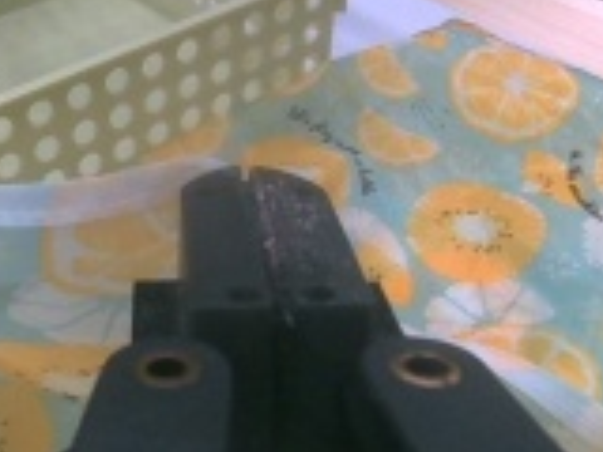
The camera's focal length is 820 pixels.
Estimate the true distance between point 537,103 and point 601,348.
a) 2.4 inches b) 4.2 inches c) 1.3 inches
b
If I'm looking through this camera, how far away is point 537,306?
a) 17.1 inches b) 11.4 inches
b
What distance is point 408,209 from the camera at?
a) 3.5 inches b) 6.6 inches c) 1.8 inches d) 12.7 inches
d
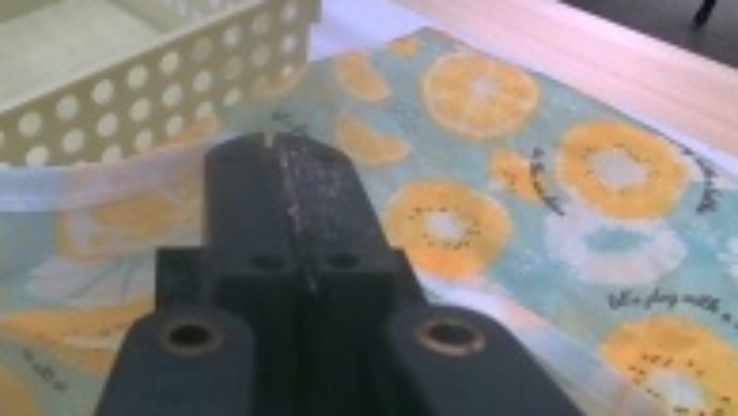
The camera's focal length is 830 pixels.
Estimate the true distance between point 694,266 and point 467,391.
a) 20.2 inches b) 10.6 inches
b
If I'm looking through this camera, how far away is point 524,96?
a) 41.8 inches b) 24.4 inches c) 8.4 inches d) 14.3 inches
d
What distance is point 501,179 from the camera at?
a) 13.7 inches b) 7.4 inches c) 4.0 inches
a
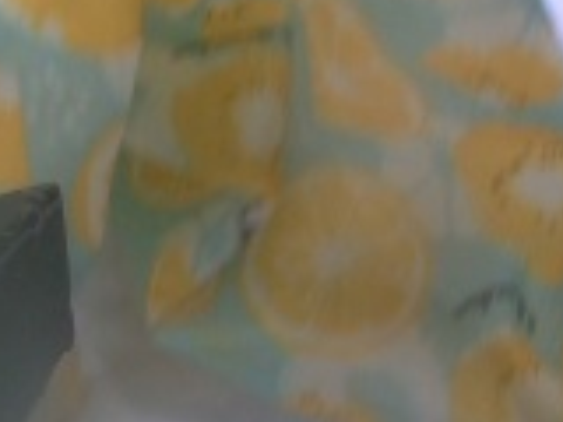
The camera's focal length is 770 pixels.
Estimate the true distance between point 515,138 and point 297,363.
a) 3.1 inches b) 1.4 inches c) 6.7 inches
a
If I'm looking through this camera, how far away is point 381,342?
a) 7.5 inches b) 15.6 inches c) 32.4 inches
a
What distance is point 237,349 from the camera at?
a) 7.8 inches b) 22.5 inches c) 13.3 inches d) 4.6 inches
a
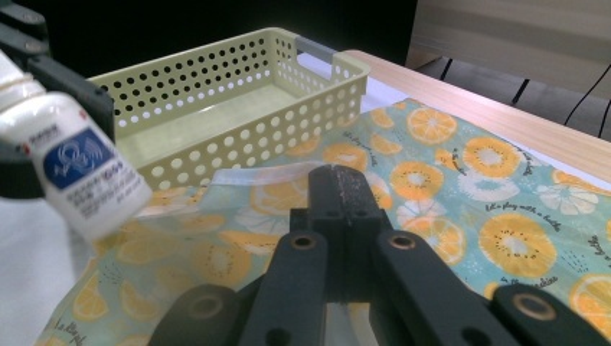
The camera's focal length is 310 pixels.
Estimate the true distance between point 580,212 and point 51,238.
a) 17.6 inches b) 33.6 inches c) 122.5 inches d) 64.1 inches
a
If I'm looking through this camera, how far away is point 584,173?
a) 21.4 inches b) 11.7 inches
b
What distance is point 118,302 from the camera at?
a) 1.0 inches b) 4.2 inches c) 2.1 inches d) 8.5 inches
d
